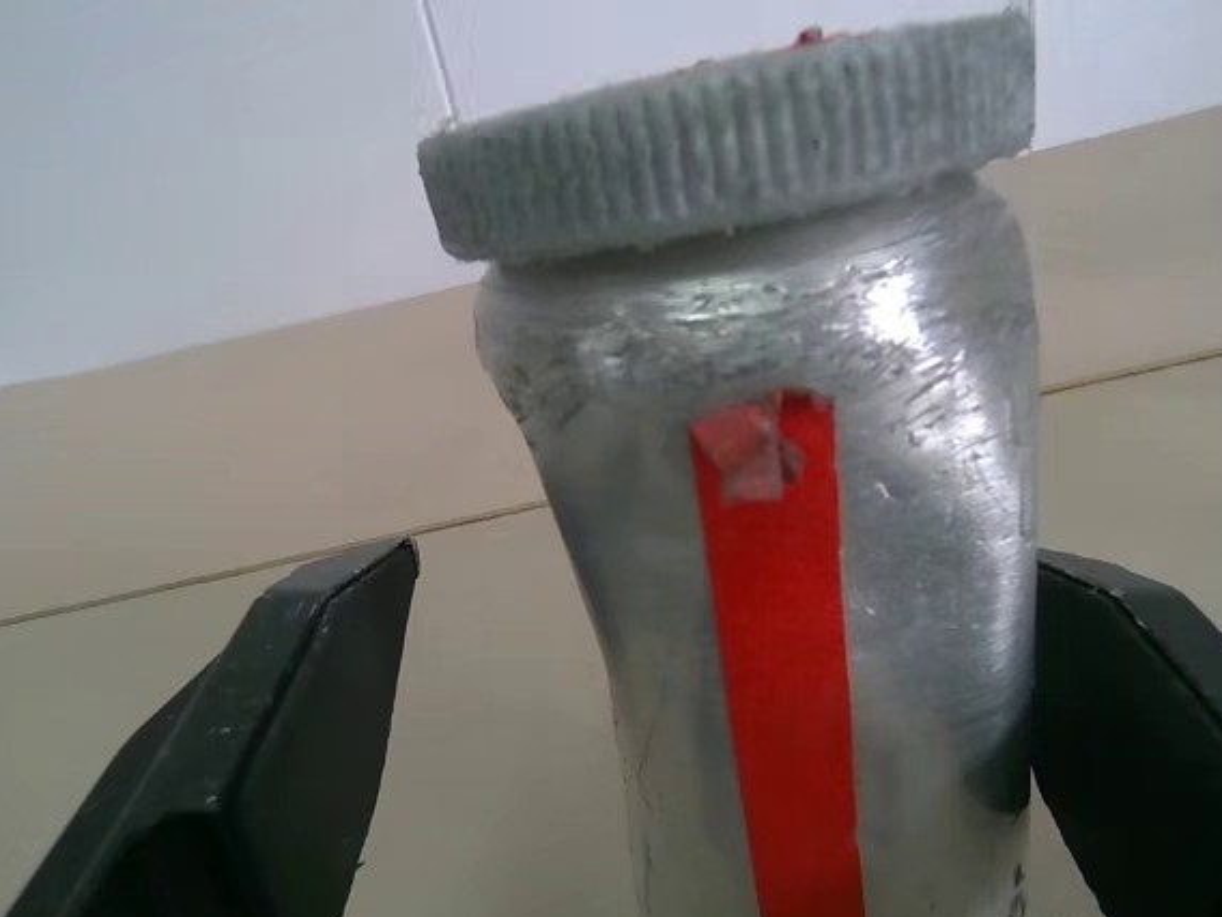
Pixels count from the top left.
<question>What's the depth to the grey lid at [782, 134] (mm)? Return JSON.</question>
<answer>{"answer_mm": 56}</answer>
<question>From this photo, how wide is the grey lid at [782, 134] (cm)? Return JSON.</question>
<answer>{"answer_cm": 1.1}</answer>
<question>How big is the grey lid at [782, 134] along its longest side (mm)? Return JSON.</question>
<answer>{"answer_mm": 44}</answer>
